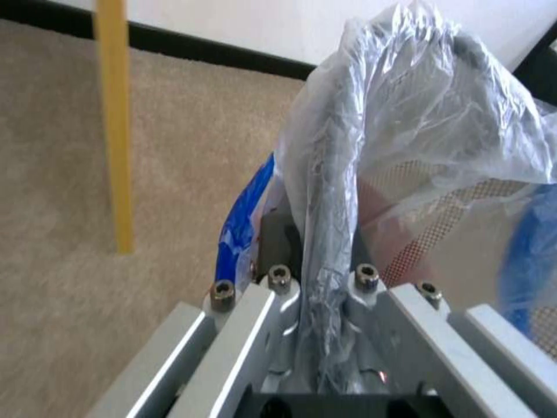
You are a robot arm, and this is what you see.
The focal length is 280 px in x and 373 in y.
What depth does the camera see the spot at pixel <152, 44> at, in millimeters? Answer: Approximately 733 millimeters.
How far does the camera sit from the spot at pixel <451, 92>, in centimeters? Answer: About 14.8 centimeters from the camera.
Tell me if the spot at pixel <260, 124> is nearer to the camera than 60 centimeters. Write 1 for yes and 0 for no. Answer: 0
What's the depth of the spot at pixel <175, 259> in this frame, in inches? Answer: Maybe 20.1 inches.
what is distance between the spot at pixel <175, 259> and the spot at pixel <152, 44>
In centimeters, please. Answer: I'd say 46.9 centimeters.
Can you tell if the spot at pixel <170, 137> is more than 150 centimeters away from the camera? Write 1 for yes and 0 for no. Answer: 0
